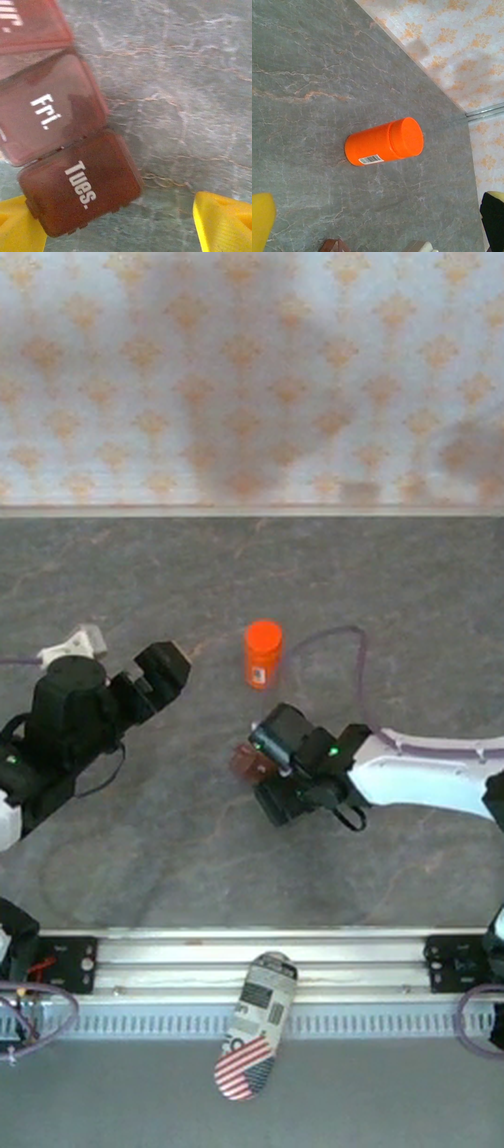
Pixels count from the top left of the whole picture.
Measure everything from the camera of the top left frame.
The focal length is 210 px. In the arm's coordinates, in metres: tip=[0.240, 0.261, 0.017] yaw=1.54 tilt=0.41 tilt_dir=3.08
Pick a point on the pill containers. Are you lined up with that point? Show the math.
Pill containers: pixel (42, 113)
Spot straight below the gripper: (123, 199)
Offset right in the picture ≈ -0.028 m
Offset up in the picture ≈ 0.040 m
Picture right, in the arm's axes = (cos(yaw), sin(yaw)) = (cos(1.54), sin(1.54)) = (0.031, 1.000)
Picture up, in the arm's axes = (-sin(yaw), cos(yaw)) = (-1.000, 0.031)
Move = offset right × picture right + offset up × picture up = -0.028 × (0.031, 1.000) + 0.040 × (-1.000, 0.031) = (-0.041, -0.027) m
Target = tip + move = (0.240, 0.261) + (-0.041, -0.027) = (0.199, 0.234) m
Length of the move = √((-0.041)² + (-0.027)²) = 0.049 m
Lined up (within 0.02 m)? 0.049 ≥ 0.02, so no
